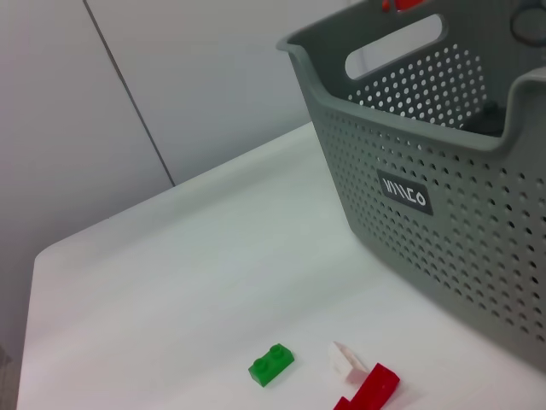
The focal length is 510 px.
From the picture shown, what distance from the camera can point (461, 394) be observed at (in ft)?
1.03

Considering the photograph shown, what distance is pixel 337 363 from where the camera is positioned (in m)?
0.36

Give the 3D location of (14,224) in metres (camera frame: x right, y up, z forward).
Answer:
(-0.389, -0.024, 0.773)

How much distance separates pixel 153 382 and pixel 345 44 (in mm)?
335

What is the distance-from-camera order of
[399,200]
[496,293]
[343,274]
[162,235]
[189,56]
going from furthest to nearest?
[189,56]
[162,235]
[343,274]
[399,200]
[496,293]

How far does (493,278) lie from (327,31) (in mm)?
270

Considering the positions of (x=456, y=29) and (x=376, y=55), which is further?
(x=376, y=55)

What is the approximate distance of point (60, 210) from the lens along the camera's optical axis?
78.5 cm

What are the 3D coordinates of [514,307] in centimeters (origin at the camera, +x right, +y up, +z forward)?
(13.2, -5.5, 29.3)

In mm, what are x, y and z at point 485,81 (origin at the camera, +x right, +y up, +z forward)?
(212, 129, 533)

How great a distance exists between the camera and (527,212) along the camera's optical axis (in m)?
0.25

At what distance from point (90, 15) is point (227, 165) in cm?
27.5

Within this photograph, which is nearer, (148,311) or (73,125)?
(148,311)

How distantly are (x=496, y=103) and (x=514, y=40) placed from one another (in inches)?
2.52

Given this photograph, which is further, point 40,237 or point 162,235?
point 40,237

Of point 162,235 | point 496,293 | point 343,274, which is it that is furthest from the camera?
point 162,235

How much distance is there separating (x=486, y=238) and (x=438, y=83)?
11.09 inches

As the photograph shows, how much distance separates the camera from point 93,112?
0.75 metres

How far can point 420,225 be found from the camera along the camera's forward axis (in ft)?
1.13

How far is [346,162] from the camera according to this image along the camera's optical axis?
16.51 inches

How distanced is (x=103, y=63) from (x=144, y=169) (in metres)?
0.17

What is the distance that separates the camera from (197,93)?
78.9cm

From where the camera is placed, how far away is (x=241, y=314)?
0.46m
